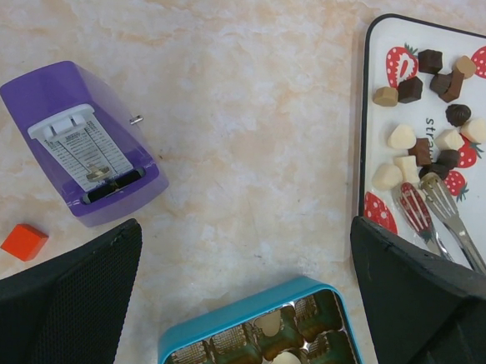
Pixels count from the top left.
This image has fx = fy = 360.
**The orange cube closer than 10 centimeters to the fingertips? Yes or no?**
No.

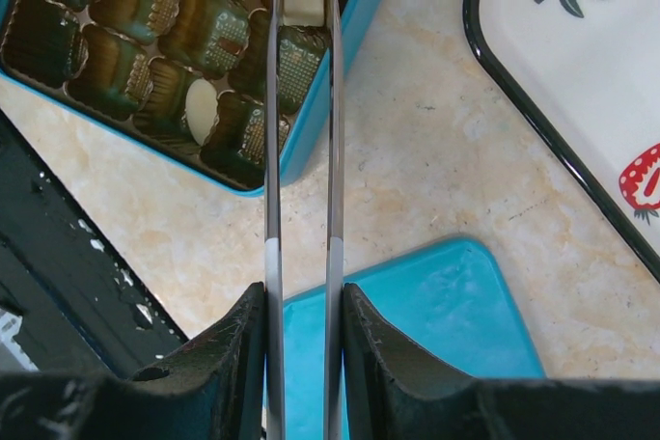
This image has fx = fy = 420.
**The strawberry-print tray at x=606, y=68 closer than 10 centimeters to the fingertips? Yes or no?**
No.

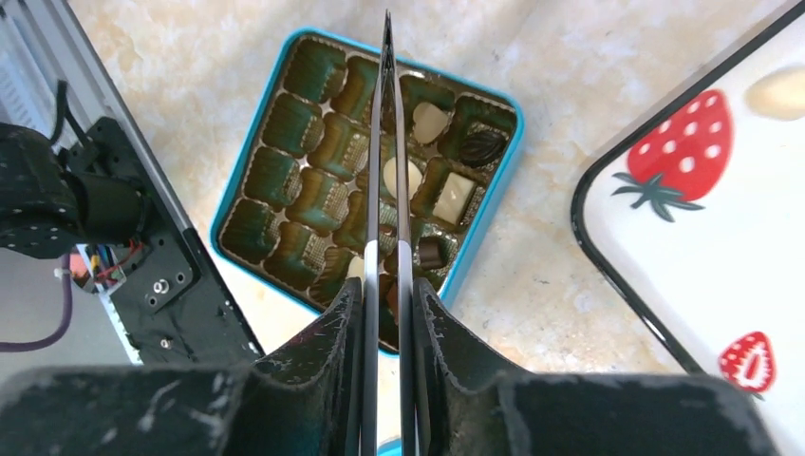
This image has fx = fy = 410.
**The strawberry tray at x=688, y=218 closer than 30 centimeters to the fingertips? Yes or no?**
Yes.

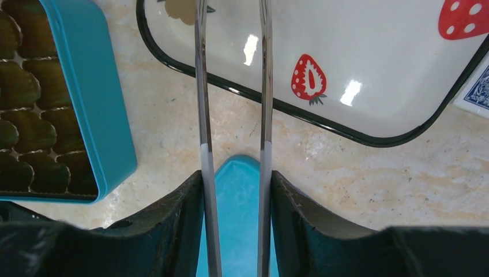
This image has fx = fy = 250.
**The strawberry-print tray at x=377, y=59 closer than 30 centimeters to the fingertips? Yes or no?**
Yes.

